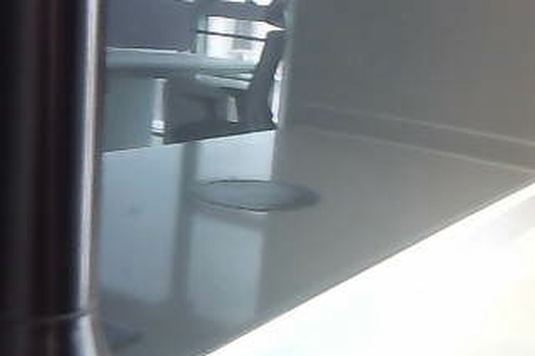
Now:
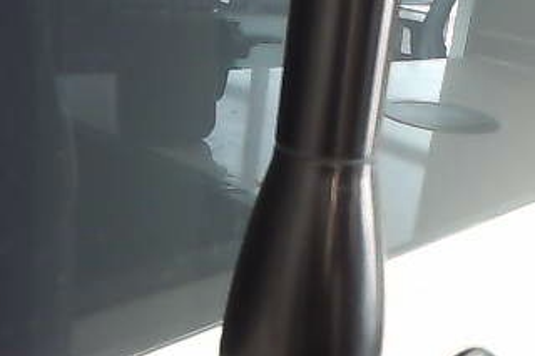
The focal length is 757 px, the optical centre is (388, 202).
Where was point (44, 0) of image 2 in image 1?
out of view
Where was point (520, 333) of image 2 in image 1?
out of view
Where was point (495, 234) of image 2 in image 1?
[299, 321]
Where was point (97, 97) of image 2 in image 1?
out of view
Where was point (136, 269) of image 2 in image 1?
out of view
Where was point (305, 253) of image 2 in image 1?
out of view
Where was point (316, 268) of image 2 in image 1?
out of view
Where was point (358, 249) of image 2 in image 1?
out of view
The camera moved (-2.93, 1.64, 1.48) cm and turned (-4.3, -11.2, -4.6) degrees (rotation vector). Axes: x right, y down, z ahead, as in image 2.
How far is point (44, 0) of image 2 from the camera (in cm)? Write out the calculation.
In image 1: out of view, so can't triangulate
Depth by eye ≈ 19.2 cm
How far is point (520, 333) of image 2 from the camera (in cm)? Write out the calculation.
In image 1: out of view, so can't triangulate
Depth by eye ≈ 42.3 cm
